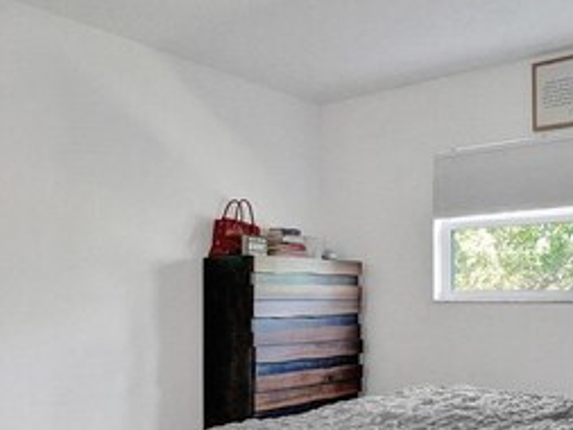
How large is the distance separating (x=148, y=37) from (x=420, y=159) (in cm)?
178

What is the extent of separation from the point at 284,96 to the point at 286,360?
187 centimetres

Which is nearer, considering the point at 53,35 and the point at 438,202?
the point at 53,35

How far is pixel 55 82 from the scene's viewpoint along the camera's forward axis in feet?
12.0

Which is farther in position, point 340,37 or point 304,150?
point 304,150

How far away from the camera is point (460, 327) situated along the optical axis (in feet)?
13.6

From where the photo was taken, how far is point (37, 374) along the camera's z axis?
11.1 feet

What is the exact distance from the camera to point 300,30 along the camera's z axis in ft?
12.5

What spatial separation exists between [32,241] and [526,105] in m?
2.78

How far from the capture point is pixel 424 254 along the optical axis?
439 centimetres

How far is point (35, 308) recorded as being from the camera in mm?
3426

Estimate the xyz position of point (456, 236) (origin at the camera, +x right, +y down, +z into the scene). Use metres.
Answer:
(1.10, 0.15, 4.39)

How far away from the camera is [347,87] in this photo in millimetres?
4702

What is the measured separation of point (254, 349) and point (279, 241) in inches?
31.9

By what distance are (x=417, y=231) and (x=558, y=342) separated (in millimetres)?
1159

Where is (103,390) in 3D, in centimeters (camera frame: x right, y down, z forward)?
(-97, 94, 364)

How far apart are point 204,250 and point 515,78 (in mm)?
2091

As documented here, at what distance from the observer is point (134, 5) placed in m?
3.57

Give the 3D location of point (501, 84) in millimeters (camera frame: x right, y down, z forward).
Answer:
(1282, -749, 4134)

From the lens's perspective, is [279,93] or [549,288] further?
[279,93]

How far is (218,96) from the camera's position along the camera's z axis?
4.44 metres
